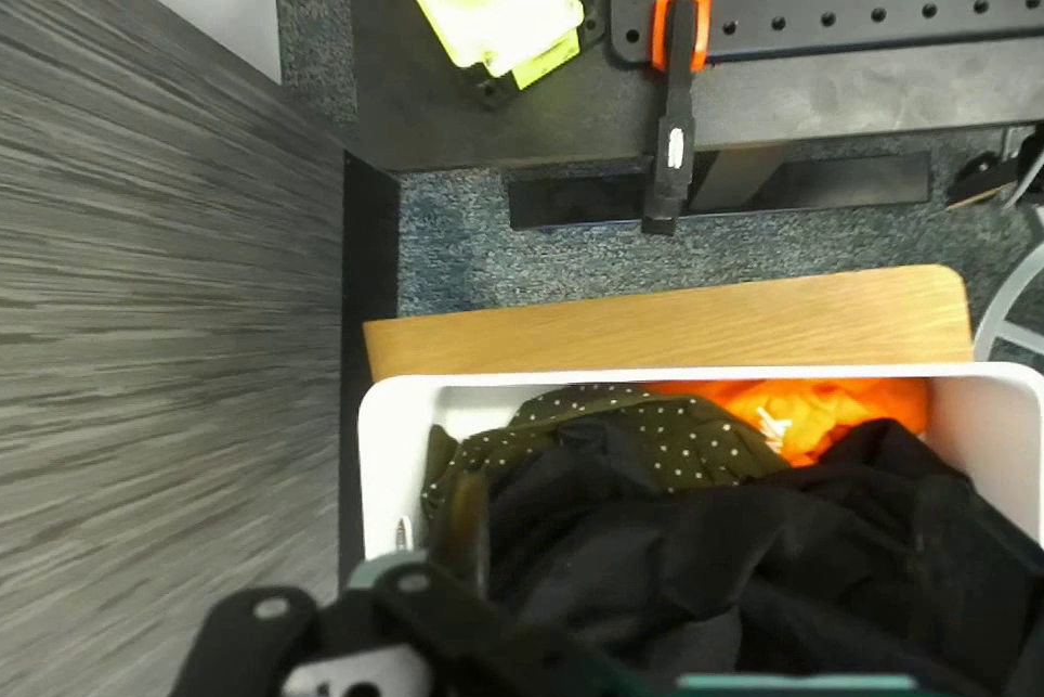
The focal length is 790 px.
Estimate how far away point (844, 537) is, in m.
0.50
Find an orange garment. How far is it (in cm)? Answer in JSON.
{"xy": [803, 410], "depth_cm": 53.7}
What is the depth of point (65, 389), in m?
0.53
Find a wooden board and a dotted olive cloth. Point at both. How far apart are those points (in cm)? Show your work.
Wooden board: at (884, 315), depth ≈ 57.5 cm
Dotted olive cloth: at (706, 451), depth ≈ 53.1 cm
Offset across the image ≈ 16.6 cm
Depth offset = 57.5 - 53.1 = 4.4 cm
Straight-line distance = √(offset across the image² + depth offset²) = √(16.6² + 4.4²) = 17.2 cm
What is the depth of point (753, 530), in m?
0.46
